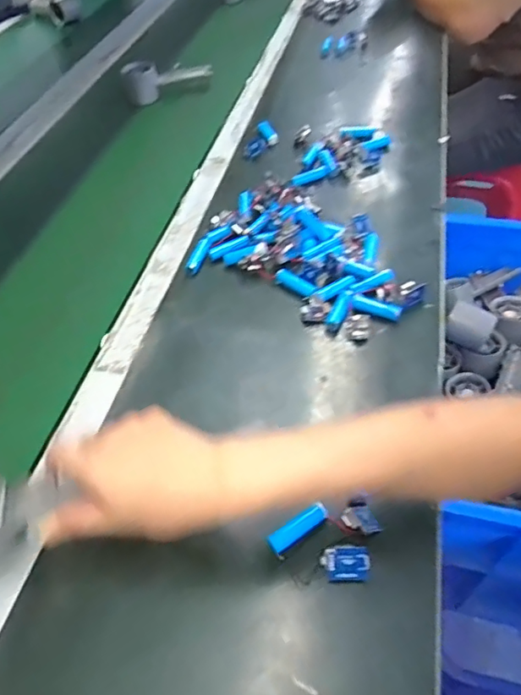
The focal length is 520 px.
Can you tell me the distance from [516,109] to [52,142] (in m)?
0.889

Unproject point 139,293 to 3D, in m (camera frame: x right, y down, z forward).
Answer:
(-0.138, -0.062, 0.585)

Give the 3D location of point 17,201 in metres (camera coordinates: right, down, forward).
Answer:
(-0.375, -0.225, 0.775)

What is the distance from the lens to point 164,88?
2.919ft

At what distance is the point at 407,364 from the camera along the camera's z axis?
516 millimetres

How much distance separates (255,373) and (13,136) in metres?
0.635

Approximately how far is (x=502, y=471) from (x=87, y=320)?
16.77 inches

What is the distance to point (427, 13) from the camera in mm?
990

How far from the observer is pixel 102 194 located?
71.8cm

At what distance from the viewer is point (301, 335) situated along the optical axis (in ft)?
1.793

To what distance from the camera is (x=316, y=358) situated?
0.542 m

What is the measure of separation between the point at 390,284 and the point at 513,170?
843 millimetres

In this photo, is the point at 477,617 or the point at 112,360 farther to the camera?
the point at 477,617

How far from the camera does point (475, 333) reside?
28.00 inches

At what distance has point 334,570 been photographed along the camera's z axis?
38.7cm

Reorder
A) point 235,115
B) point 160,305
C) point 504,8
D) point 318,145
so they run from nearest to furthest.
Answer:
point 160,305 → point 318,145 → point 235,115 → point 504,8

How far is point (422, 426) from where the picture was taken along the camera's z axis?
1.137 ft

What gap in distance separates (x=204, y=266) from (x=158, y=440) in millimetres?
301

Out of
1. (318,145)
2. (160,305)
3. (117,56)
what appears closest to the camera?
(160,305)

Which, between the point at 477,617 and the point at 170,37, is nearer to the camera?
the point at 477,617

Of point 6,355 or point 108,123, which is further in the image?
point 108,123

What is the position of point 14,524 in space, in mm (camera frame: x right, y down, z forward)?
(-173, 124, 361)

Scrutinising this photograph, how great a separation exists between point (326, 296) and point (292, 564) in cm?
26.7
